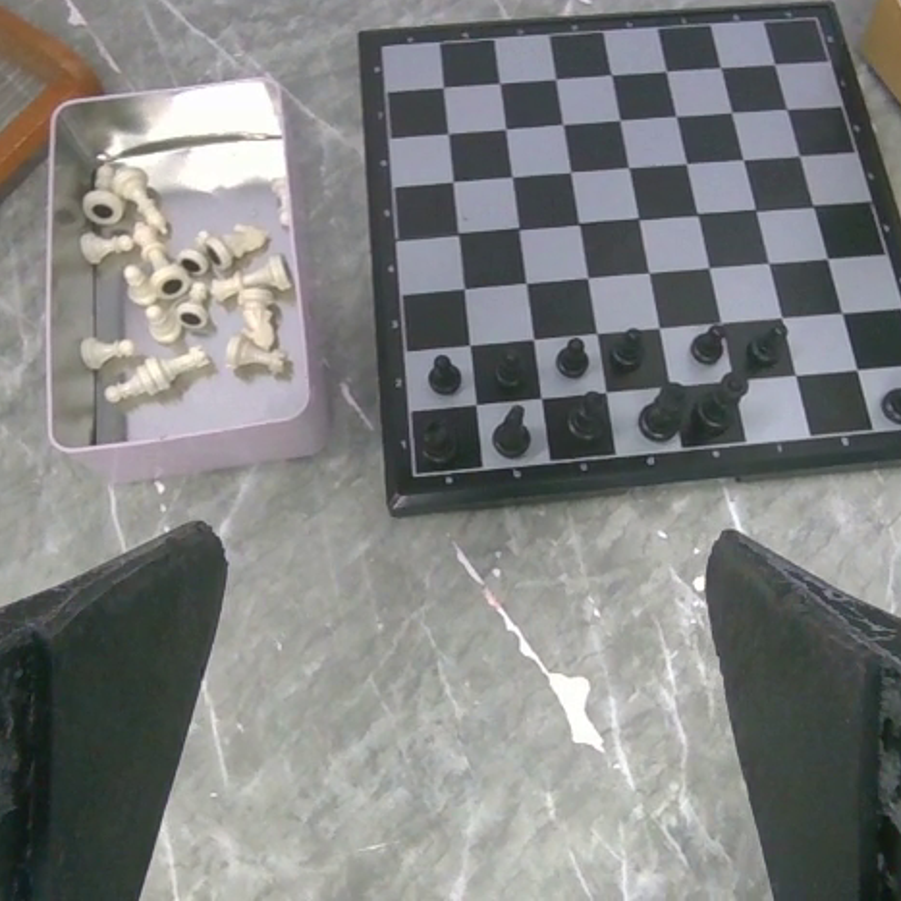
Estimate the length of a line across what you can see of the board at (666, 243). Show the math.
True span ≈ 27.8 cm
Edge pixels: (373, 274), (897, 220)
Span in the image = √((897 - 373)² + (274 - 220)²) = 527 px
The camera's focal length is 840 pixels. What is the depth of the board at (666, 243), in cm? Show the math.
Depth = focal length · true span / span in the image = 840 · 27.8 / 527 = 44.3 cm
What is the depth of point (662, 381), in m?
0.41
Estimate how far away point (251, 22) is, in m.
0.50
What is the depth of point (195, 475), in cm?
40.6
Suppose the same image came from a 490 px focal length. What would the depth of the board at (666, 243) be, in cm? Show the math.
Depth = focal length · true span / span in the image = 490 · 27.8 / 527 = 25.8 cm
